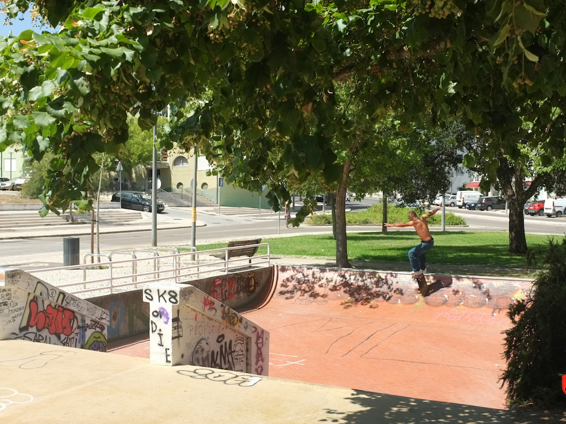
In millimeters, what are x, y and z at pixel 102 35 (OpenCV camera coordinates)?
(-1087, -1064, 3619)

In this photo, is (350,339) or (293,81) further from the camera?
(350,339)

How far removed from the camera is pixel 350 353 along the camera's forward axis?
432 inches

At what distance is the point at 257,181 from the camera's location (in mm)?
6479

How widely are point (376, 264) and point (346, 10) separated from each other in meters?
13.3

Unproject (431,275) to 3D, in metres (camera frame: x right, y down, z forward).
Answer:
(3.59, 1.53, 14.61)

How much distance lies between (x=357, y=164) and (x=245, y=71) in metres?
14.9

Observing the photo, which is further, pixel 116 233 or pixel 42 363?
pixel 116 233

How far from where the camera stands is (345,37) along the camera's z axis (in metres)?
7.11

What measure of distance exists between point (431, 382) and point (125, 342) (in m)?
5.83

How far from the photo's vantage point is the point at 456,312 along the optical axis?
539 inches

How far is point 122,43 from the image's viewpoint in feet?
12.2

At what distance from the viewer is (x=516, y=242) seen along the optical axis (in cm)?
2255

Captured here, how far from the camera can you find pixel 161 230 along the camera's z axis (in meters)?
36.9

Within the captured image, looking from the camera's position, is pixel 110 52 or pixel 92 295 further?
pixel 92 295

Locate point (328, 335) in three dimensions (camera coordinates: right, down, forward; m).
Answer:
(0.94, 2.53, 12.33)

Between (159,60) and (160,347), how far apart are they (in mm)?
3858

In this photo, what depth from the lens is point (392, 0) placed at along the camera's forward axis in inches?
264

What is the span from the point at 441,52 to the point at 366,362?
20.0 ft

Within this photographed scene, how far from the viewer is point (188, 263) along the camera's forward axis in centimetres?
1948

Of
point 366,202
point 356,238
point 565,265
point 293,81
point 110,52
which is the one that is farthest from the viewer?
point 366,202

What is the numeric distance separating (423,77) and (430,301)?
304 inches

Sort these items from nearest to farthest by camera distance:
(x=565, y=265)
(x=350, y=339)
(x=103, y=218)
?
1. (x=565, y=265)
2. (x=350, y=339)
3. (x=103, y=218)
